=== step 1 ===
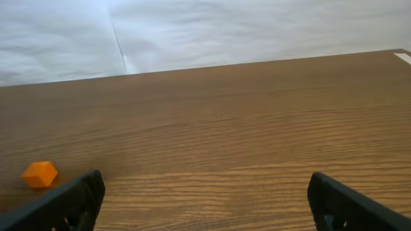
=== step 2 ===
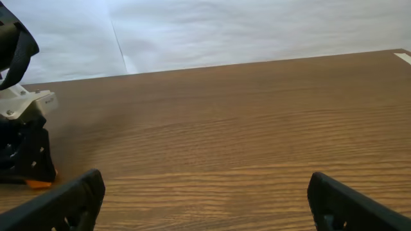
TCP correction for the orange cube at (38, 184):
24cm left, then 15cm down
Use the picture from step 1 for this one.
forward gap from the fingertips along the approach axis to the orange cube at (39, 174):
15cm
